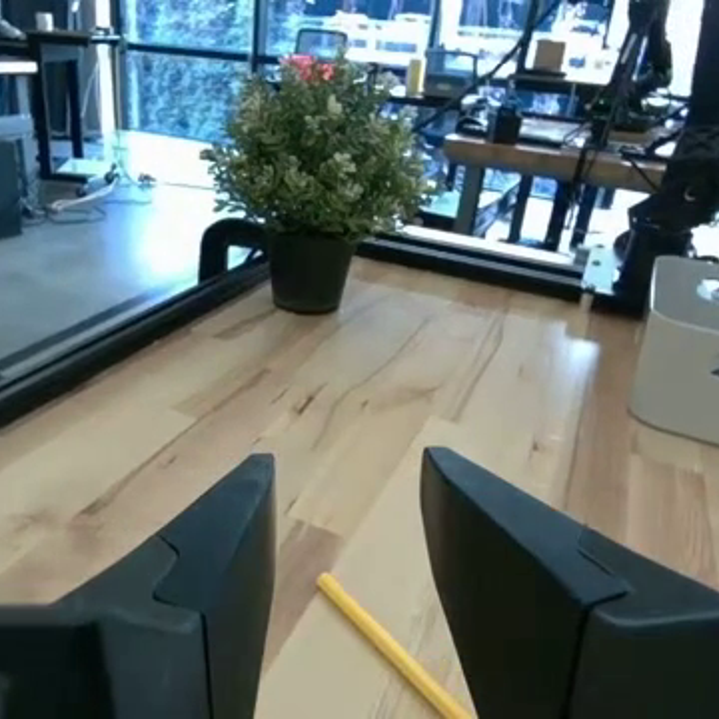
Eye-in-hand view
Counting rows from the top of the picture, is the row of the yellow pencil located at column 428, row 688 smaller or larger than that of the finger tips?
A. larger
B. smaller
A
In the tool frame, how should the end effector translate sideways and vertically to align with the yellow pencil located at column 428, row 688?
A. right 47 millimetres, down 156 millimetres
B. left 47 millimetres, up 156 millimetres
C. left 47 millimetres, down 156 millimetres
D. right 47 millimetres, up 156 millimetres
A
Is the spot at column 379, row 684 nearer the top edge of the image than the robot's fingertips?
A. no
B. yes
A
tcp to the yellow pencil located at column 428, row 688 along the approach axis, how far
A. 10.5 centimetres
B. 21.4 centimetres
A
